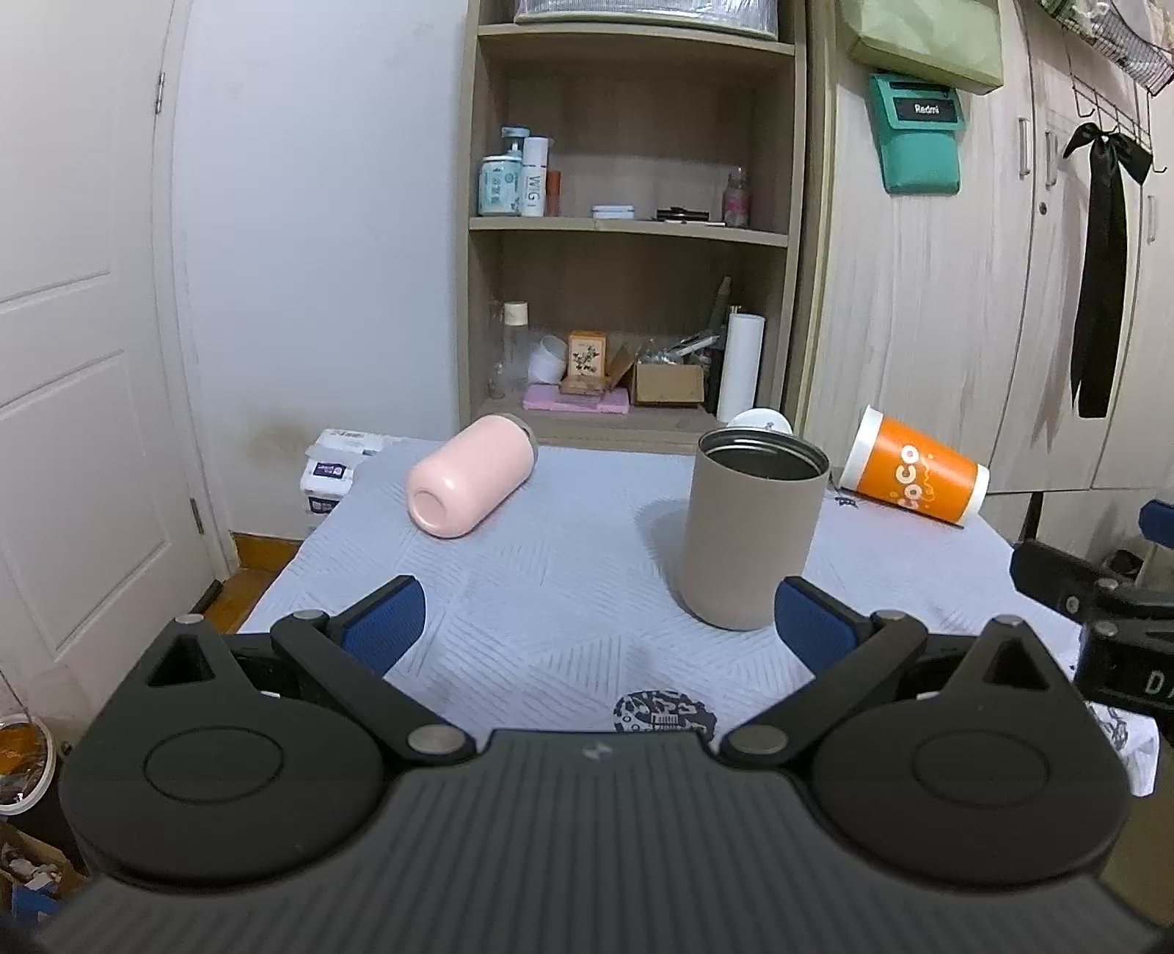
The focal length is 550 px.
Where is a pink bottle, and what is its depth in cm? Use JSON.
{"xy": [458, 485], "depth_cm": 36.7}
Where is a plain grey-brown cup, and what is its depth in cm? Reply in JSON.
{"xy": [756, 494], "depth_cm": 26.9}
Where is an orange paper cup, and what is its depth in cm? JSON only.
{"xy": [899, 465], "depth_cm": 42.7}
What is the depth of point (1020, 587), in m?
0.142
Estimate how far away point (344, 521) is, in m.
0.392
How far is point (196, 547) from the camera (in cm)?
119.9
